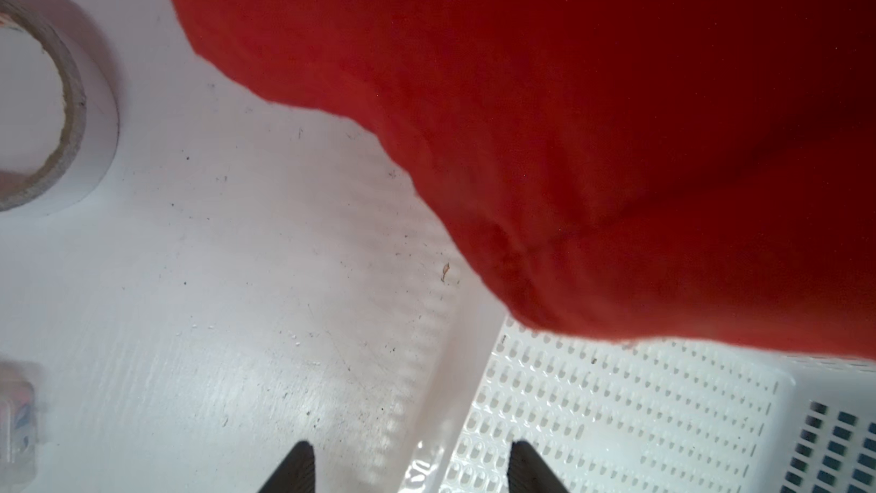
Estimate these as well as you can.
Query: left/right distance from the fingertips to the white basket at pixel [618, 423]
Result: 14.4 cm right
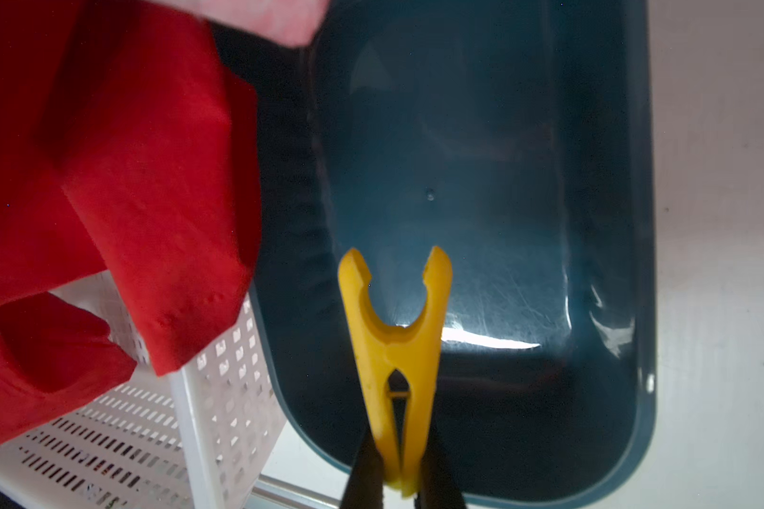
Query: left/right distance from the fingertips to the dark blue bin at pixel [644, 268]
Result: 7.5 cm right
